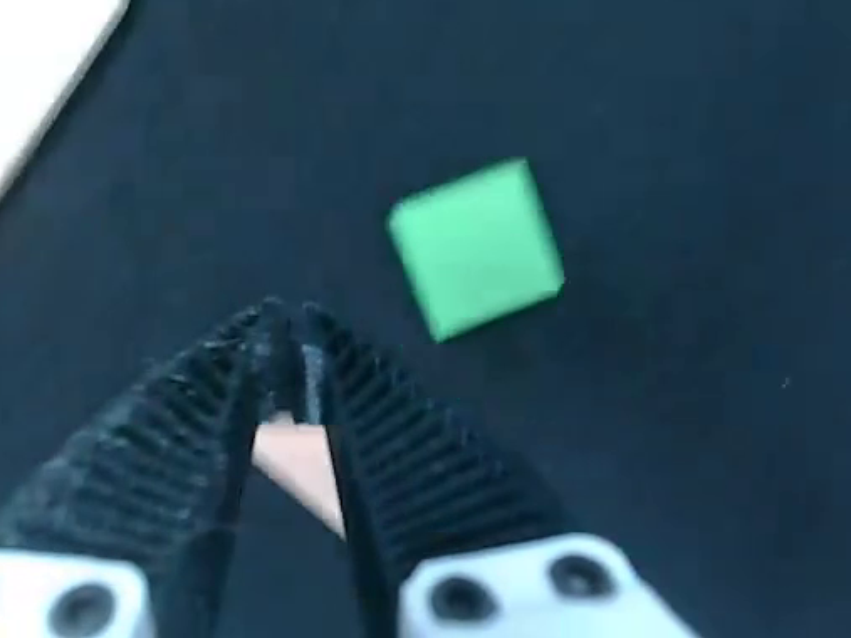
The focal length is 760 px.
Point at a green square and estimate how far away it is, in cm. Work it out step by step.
Pixel: (474, 240)
Opposite edges: (409, 275), (546, 221)
Span in the image = √((546 − 409)² + (275 − 221)²) = 147 px
Real span ≈ 4.0 cm
Distance from the camera = focal length × real span ÷ span in the image = 760 × 4.0 ÷ 147 = 20.7 cm
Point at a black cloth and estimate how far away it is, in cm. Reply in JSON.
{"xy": [373, 17], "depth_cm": 19.2}
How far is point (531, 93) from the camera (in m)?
0.199
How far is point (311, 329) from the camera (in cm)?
12.5
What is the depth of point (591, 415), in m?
0.212
